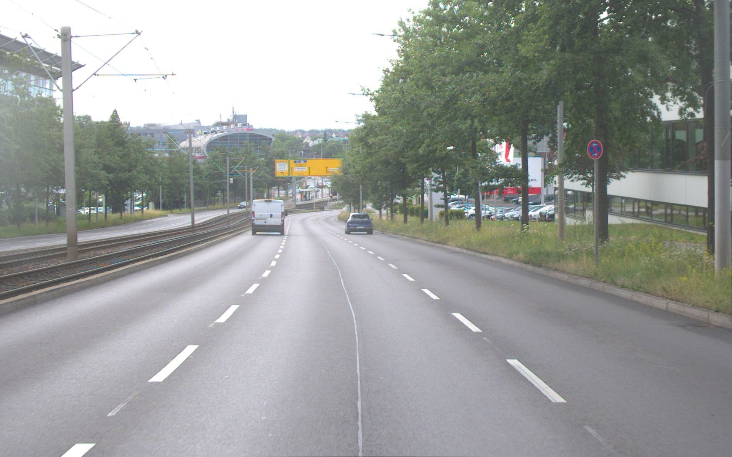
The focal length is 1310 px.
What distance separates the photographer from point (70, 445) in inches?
327

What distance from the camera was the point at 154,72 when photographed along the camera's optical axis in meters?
42.2

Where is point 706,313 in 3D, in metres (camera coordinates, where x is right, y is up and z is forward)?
(4.78, -1.25, 18.24)

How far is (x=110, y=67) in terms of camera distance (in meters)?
42.1

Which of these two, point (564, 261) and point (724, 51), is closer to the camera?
point (724, 51)

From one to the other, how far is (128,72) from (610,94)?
17055 millimetres

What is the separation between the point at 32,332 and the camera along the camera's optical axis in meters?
15.3

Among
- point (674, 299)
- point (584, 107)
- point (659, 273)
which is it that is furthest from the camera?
point (584, 107)

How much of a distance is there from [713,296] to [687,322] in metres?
1.35

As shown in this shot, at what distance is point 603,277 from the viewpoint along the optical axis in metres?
26.2

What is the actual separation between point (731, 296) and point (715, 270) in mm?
4839

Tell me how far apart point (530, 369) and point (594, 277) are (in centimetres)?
1429

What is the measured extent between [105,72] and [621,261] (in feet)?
72.3

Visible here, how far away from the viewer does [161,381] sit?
11292 mm

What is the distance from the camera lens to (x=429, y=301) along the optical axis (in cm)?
2166

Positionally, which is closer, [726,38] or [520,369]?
[520,369]

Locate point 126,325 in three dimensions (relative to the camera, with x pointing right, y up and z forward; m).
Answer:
(-3.01, -1.28, 16.55)

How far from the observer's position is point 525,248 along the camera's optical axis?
3751 cm

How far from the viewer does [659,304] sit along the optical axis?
20719 millimetres

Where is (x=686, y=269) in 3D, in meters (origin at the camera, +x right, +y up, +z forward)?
(5.66, -0.79, 22.86)

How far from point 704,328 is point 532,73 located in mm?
16427

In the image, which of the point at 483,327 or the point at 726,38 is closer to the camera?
the point at 483,327

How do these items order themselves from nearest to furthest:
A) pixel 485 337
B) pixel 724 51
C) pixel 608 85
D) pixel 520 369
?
pixel 520 369 → pixel 485 337 → pixel 724 51 → pixel 608 85
